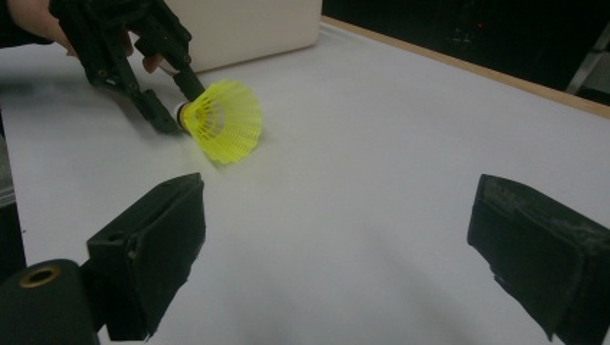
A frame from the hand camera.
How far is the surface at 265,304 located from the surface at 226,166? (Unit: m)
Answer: 0.125 meters.
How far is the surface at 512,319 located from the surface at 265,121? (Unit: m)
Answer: 0.247 meters.
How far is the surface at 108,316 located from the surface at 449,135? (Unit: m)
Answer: 0.306 meters.
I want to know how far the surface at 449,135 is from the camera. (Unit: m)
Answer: 0.302 meters.
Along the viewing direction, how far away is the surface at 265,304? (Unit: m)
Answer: 0.165 meters.
